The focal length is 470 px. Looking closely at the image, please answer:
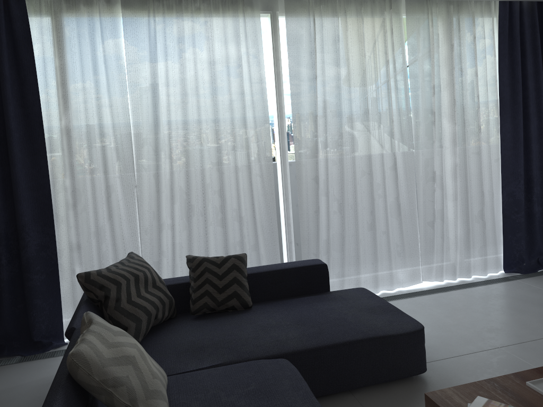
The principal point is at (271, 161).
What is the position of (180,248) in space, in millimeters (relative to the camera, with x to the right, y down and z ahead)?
(-731, 697, 3767)

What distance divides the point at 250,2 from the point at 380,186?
1.92 m

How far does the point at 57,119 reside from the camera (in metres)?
3.52

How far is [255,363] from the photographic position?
2.30 m

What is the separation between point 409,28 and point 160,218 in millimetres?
2694

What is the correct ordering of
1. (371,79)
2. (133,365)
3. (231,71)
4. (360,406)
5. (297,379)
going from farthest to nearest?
(371,79) → (231,71) → (360,406) → (297,379) → (133,365)

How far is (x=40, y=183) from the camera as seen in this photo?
341cm

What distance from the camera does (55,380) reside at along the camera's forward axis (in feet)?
5.35

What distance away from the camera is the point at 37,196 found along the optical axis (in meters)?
3.41

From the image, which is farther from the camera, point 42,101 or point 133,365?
point 42,101

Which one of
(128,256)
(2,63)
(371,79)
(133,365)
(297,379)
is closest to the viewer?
(133,365)

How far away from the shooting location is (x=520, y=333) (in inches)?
123

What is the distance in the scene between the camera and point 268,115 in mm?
3889

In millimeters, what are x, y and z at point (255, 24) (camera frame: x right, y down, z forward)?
(-128, -1131, 3847)

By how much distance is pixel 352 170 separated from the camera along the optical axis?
13.2 feet

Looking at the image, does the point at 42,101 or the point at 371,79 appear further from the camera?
the point at 371,79

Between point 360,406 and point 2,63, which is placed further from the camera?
point 2,63

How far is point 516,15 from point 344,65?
1.78 m

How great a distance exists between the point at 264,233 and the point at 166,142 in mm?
1102

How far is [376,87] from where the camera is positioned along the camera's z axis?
13.4 ft

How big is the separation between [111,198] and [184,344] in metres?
1.47

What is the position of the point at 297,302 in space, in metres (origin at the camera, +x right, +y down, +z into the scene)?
(0.17, 0.93, 3.08)

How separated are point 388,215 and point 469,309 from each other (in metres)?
0.98
